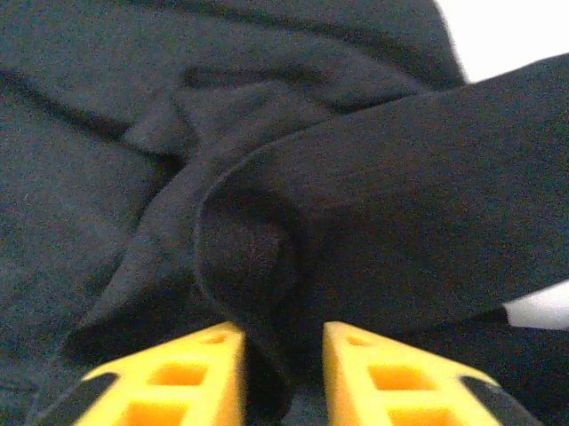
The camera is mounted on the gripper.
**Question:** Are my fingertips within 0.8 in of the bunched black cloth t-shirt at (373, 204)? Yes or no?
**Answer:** No.

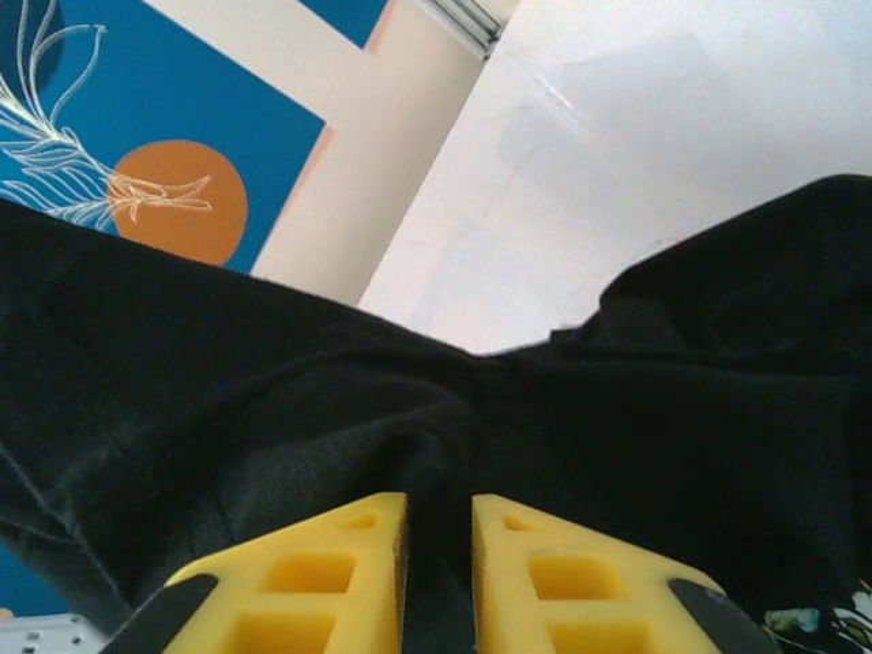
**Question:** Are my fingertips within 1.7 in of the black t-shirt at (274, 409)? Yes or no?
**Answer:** No.

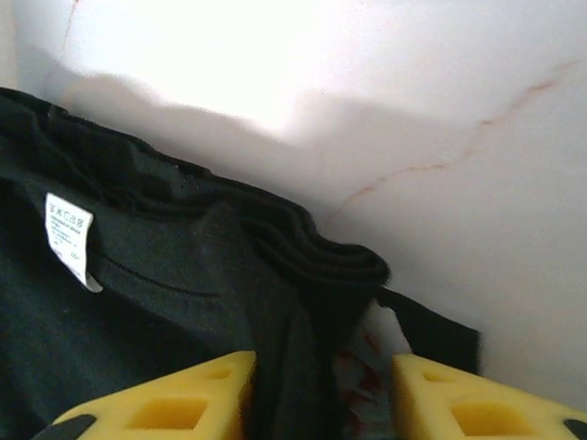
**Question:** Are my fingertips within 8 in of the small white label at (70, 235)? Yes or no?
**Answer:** Yes.

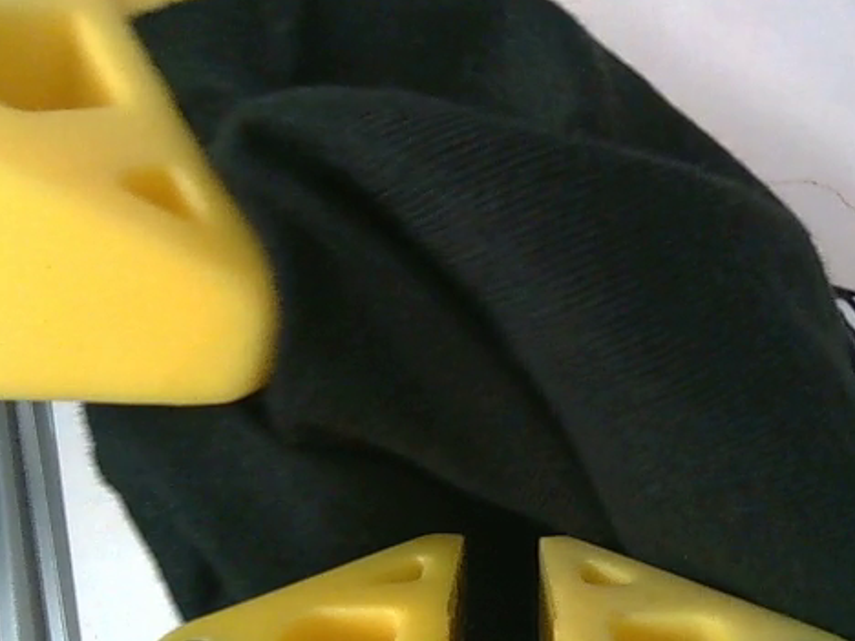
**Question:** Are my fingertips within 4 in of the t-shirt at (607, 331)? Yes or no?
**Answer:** Yes.

